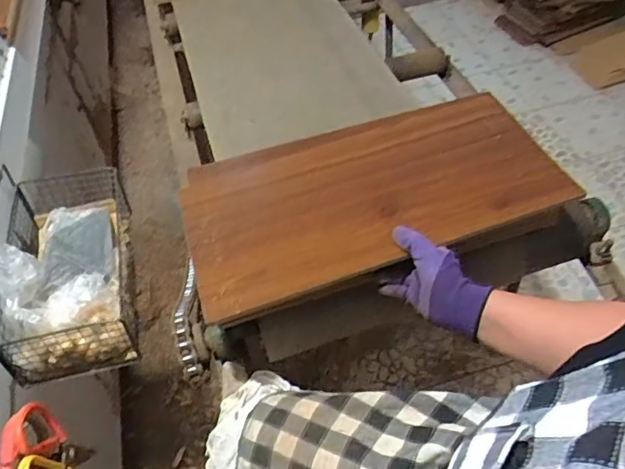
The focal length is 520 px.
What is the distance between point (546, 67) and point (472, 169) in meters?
2.111

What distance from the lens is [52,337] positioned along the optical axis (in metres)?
0.558

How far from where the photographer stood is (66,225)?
0.719 metres

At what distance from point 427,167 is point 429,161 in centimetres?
1.6

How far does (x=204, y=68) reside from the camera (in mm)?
1038

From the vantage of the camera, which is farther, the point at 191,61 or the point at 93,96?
the point at 93,96

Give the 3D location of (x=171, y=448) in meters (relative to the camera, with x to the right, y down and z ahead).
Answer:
(-0.371, 0.563, 1.374)

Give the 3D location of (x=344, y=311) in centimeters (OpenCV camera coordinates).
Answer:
(4.6, 11.1, 75.9)

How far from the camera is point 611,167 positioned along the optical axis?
1969 millimetres

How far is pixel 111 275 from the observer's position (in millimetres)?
632

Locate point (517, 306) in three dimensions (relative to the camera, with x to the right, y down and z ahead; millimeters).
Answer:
(218, 76, 556)

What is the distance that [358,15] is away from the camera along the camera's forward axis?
1.638 meters

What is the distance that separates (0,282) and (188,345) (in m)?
0.241

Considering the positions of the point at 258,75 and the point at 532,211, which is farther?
the point at 258,75

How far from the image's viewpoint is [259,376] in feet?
2.471

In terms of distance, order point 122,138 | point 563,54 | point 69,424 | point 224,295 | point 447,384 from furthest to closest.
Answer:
point 563,54
point 122,138
point 447,384
point 69,424
point 224,295

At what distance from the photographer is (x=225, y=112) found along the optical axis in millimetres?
1037

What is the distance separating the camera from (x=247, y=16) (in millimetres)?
1485

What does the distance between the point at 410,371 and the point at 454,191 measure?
0.889 meters

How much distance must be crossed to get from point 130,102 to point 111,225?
1870 millimetres

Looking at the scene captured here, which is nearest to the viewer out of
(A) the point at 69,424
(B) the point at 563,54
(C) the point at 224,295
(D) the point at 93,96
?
(C) the point at 224,295

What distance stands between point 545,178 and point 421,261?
0.795ft
